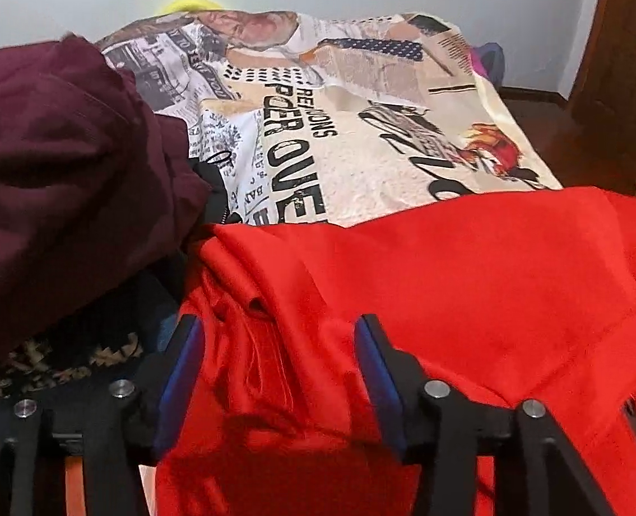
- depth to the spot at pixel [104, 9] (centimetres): 77.7
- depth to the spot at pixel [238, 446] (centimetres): 16.0
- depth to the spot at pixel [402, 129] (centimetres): 34.5
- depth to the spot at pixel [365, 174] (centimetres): 26.9
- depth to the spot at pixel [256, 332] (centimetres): 16.5
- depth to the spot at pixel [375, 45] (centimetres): 49.0
